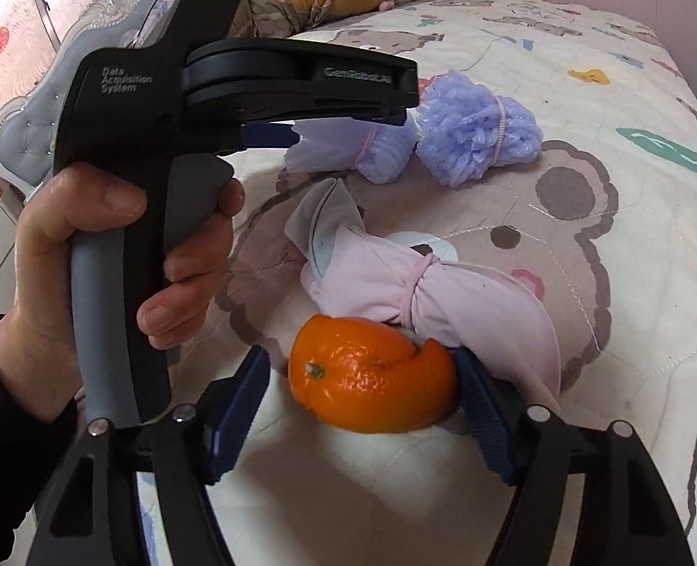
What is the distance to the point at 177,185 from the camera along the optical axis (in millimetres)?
103

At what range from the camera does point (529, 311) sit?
0.336 ft

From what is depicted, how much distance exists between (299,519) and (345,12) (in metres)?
1.35

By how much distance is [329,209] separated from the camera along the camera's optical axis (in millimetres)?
161

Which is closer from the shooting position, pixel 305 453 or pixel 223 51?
pixel 223 51

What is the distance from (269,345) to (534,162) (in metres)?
0.19

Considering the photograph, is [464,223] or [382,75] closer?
[382,75]

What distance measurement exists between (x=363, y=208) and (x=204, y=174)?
99 mm

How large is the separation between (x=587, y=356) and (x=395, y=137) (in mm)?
158

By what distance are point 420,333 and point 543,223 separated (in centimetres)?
9.3

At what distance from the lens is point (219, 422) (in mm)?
73

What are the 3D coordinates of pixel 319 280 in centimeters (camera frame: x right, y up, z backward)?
(-1.3, 0.1, -14.0)

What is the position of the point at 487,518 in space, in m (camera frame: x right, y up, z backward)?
(0.046, -0.082, -0.078)

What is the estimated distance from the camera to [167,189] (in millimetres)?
99

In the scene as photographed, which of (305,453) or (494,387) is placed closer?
(494,387)

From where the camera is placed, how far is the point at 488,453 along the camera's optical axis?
0.243 feet

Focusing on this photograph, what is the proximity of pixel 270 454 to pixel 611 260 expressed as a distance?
0.586 ft

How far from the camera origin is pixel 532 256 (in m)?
0.13

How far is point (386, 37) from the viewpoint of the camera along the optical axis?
447mm

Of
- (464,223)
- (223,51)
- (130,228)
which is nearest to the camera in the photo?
(223,51)

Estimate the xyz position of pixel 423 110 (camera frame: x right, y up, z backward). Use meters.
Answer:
(0.041, 0.095, -0.154)

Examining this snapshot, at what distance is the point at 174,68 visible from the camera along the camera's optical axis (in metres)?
0.07

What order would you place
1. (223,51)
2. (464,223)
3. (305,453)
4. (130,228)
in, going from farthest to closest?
(464,223) → (305,453) → (130,228) → (223,51)
